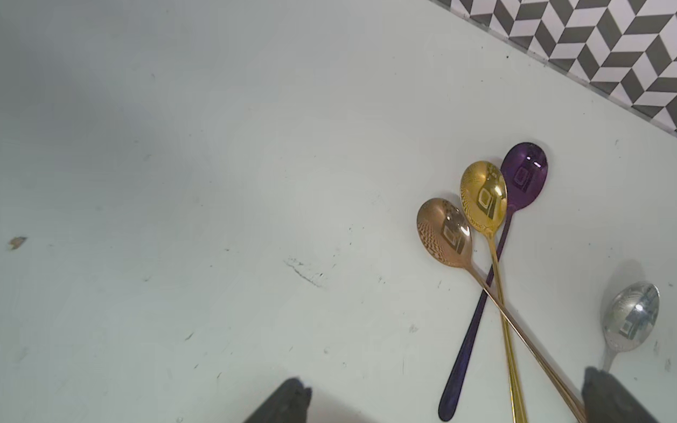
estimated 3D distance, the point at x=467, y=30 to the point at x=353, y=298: 0.288 m
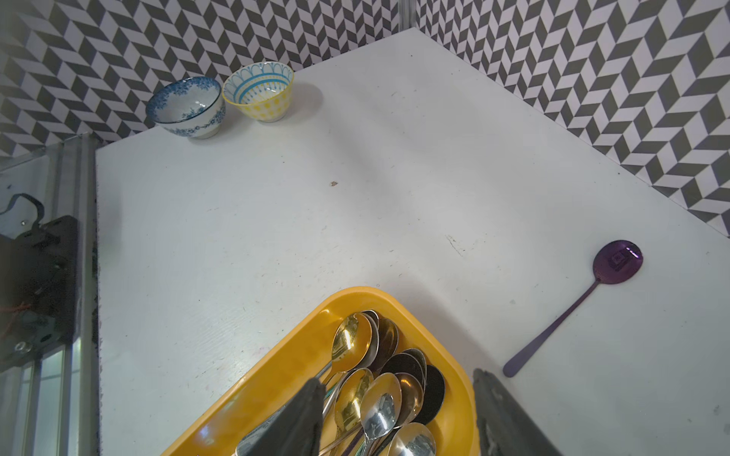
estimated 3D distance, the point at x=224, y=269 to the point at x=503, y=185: 0.412 m
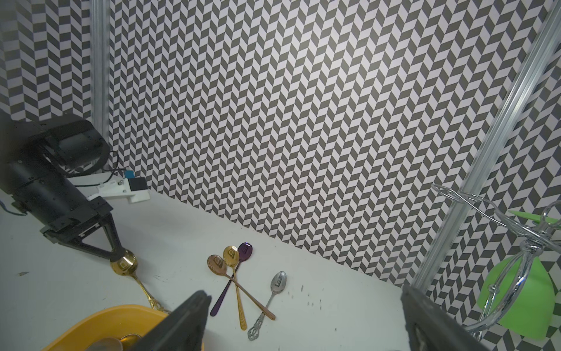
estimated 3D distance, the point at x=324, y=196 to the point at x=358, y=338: 0.339 m
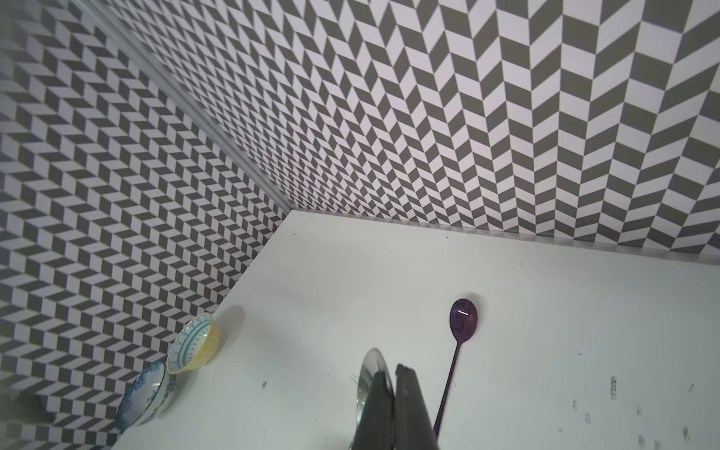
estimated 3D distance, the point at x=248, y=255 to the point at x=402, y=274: 0.605 m
